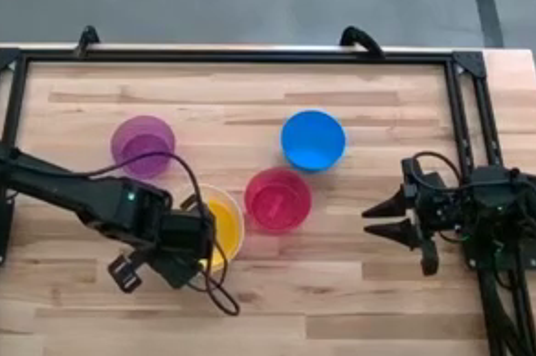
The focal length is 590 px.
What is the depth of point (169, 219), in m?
0.778
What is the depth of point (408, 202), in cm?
92.1
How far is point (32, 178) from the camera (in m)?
0.689
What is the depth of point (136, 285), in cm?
89.0
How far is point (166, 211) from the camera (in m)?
0.792
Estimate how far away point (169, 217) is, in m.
0.779
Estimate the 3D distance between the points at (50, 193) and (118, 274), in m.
0.245
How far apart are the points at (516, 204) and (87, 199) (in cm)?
59.9
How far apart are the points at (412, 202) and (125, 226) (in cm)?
46.0
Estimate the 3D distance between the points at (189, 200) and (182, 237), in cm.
14.0
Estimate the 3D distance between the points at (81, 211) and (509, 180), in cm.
57.5
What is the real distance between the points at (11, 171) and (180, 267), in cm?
29.4
